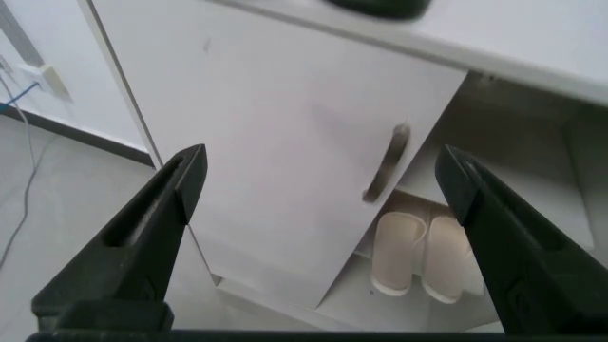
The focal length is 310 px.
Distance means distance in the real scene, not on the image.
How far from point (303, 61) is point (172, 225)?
160 mm

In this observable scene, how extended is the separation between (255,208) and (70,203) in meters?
0.833

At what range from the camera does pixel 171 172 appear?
0.356 ft

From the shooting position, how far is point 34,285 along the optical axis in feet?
2.681

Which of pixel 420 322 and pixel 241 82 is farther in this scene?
pixel 420 322

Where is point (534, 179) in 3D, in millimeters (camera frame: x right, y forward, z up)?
(326, 435, -14)

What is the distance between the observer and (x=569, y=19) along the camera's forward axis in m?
0.241

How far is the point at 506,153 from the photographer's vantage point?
457 millimetres

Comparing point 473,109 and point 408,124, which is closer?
point 408,124

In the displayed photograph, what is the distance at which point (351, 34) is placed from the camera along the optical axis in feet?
0.647

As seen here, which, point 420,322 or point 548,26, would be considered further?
point 420,322

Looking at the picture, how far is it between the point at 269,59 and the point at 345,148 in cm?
9.9

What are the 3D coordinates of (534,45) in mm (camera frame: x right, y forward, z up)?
(153, 205, 83)

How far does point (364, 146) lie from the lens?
0.266 meters

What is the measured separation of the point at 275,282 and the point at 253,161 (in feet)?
1.303

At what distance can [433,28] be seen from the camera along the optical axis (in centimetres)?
19.6

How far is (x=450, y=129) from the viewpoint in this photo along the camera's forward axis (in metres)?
0.469

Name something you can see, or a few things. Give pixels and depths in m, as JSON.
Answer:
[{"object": "white slippers", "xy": [417, 255], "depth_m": 0.568}]
